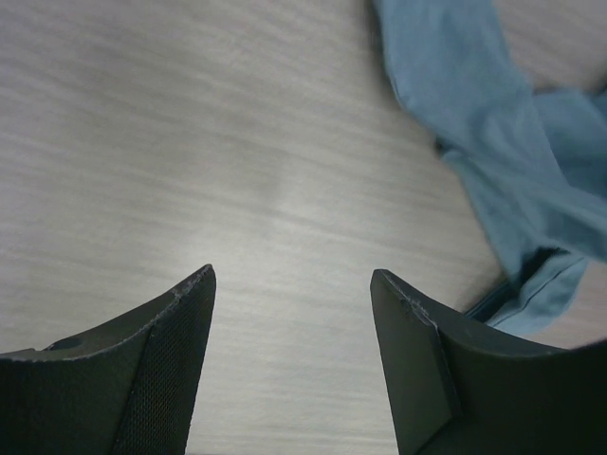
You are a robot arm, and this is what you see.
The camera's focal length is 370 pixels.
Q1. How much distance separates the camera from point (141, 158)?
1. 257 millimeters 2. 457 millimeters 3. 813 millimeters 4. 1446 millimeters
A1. 1. 257 millimeters

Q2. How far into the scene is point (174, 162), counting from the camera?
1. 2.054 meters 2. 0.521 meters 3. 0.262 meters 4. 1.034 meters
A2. 3. 0.262 meters

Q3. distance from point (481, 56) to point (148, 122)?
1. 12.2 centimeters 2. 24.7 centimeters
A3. 2. 24.7 centimeters

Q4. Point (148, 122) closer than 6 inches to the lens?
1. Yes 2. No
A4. 2. No

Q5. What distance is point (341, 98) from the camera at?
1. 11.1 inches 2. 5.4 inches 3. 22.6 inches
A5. 1. 11.1 inches

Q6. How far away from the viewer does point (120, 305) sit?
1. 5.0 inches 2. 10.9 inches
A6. 2. 10.9 inches

